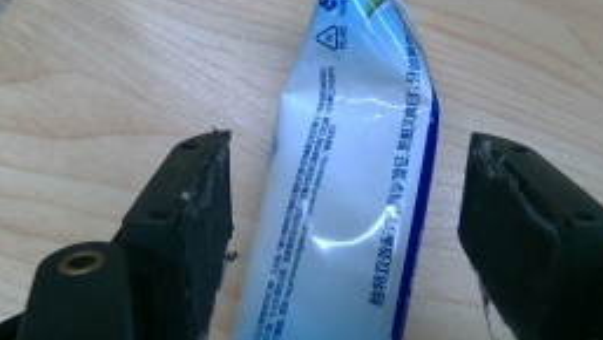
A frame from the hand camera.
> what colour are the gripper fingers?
black
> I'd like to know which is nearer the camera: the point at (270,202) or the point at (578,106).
point at (270,202)
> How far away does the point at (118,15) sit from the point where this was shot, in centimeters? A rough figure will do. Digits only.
18
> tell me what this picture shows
a shiny blue and white tube with chinese writing on it lies on a wooden surface between two black gripper fingers.
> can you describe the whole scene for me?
a shiny tube in white, light blue and dark blue is lying on a pale wood-grain surface, with lines of chinese text and a recycling symbol printed on it. a black gripper finger with rough, worn edges sits on either side of it.
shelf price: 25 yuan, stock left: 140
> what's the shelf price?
25 yuan
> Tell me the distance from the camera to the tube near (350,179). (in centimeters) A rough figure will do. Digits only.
13
